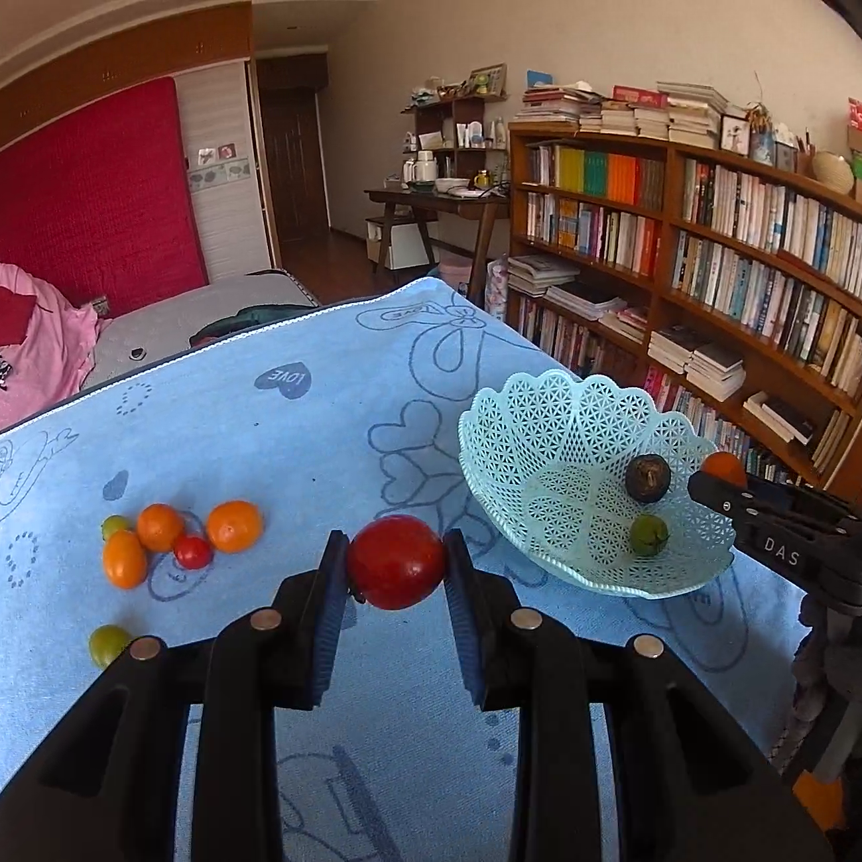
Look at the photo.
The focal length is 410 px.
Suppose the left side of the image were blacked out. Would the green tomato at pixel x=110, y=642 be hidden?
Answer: yes
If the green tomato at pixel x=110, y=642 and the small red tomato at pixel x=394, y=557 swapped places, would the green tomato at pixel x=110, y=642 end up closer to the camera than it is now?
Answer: yes
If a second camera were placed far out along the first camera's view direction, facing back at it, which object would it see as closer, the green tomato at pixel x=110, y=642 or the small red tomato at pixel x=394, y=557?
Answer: the green tomato
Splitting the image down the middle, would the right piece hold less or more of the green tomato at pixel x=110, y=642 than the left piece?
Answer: less
